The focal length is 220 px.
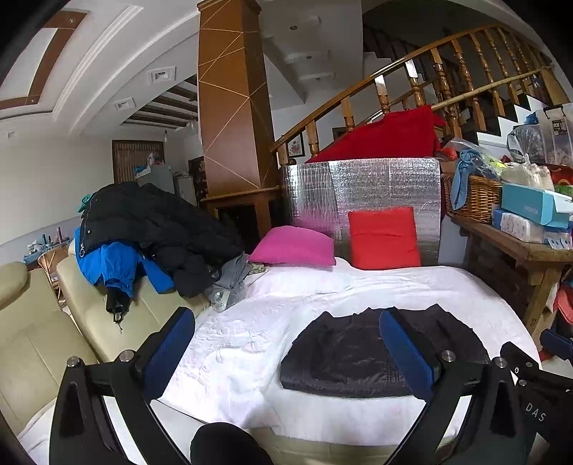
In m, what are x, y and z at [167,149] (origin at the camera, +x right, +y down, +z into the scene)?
(-2.764, -2.253, 4.266)

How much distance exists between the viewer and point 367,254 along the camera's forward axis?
1103mm

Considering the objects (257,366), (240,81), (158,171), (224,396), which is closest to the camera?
(224,396)

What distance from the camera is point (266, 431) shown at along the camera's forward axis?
0.360 m

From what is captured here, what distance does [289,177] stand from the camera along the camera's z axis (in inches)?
52.07

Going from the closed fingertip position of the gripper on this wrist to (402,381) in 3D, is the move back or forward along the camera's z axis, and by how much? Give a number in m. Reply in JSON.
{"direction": "forward", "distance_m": 0.211}

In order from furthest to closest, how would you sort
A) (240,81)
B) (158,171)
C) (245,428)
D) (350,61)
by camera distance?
(158,171) > (350,61) > (240,81) > (245,428)

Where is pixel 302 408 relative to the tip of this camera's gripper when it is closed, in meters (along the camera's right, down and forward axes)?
(0.038, 0.327, 0.260)

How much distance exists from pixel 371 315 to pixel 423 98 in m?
1.373

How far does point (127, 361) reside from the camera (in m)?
0.062

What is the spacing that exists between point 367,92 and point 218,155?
388.7 centimetres

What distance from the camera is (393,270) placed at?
0.981 metres

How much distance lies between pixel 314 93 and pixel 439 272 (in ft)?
14.779

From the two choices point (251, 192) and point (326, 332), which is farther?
point (251, 192)

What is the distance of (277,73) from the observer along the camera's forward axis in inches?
103.63

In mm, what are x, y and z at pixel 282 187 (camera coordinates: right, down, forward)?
(-20, -368, 1360)

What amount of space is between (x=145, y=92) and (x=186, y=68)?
77.5cm

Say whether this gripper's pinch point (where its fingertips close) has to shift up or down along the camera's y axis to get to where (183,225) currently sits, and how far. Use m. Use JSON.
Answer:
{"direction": "up", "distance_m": 0.113}

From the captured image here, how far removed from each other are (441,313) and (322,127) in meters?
4.489

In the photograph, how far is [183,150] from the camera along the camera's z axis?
4.720 m

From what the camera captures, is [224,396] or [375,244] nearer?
[224,396]

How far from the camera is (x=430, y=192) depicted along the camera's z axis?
1.061 m

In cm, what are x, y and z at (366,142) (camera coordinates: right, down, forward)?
(47.6, -60.8, 113.1)

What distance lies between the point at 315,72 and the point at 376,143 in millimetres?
3158

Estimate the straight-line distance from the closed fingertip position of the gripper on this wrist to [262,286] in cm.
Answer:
87.7

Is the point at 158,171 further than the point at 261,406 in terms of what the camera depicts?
Yes

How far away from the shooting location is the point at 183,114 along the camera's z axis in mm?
3661
